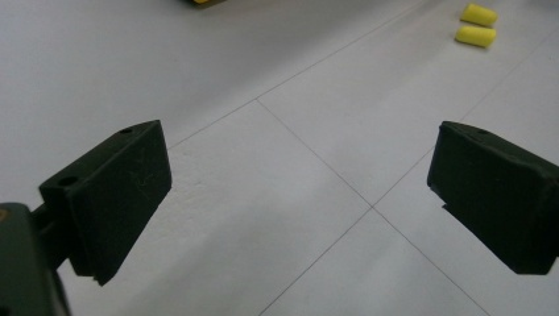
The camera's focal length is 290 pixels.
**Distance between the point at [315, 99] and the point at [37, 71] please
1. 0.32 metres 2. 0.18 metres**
2

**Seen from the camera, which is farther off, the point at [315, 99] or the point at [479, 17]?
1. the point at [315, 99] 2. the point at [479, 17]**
2

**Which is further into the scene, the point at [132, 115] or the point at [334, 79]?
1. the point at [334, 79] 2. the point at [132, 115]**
1

